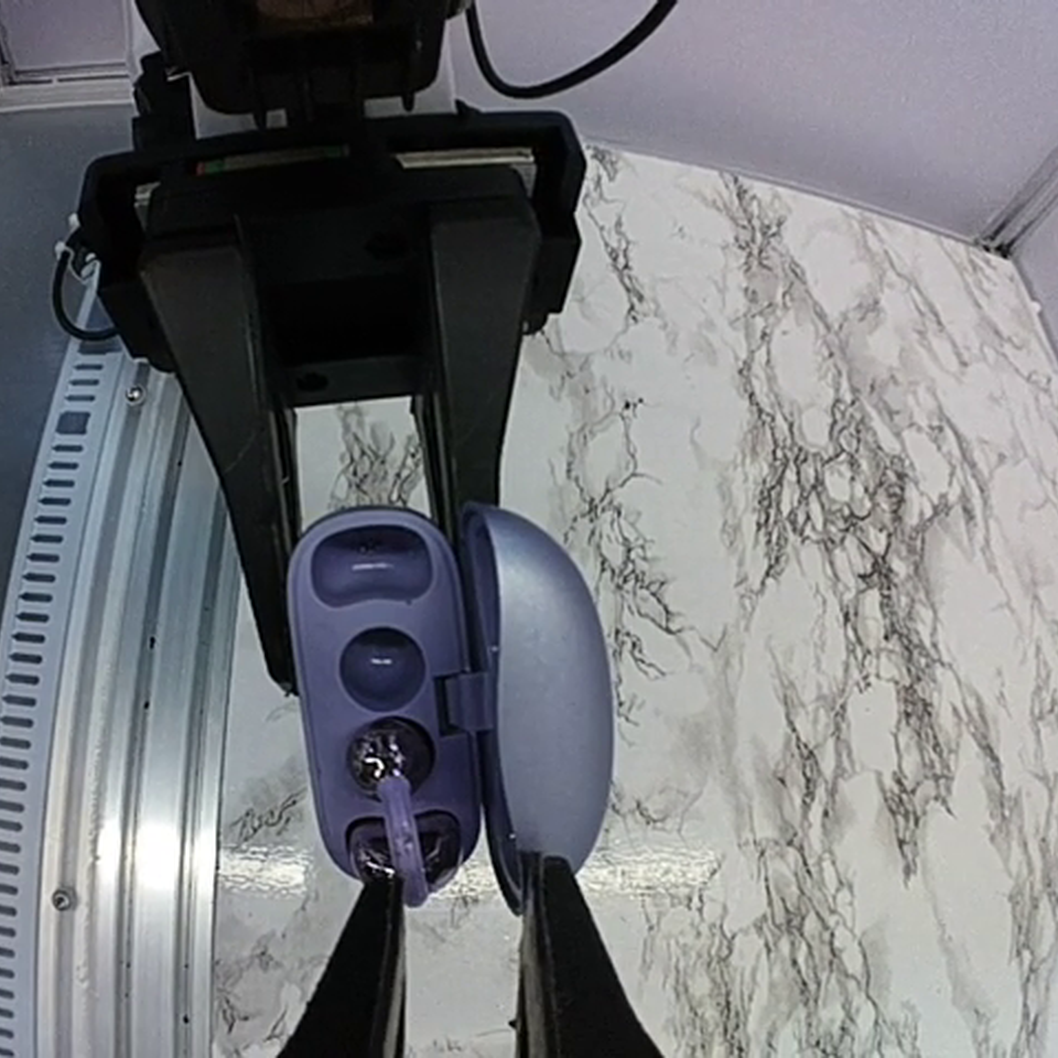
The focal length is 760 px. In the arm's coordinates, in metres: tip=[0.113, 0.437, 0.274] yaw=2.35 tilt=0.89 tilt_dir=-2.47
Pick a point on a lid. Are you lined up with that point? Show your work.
Lid: at (538, 638)
Spot straight below the gripper: (425, 904)
Offset right in the image ≈ 0.013 m
Offset up in the image ≈ 0.035 m
Image right, in the arm's axes = (cos(yaw), sin(yaw)) = (cos(2.35), sin(2.35)) = (-0.703, 0.711)
Image up, in the arm's axes = (-sin(yaw), cos(yaw)) = (-0.711, -0.703)
Move = offset right × image right + offset up × image up = 0.013 × (-0.703, 0.711) + 0.035 × (-0.711, -0.703) = (-0.034, -0.015) m
New position = tip + move = (0.113, 0.437) + (-0.034, -0.015) = (0.079, 0.422) m
Distance to move = √((-0.034)² + (-0.015)²) = 0.037 m
Lined up (within 0.02 m)? 0.037 ≥ 0.02, so no
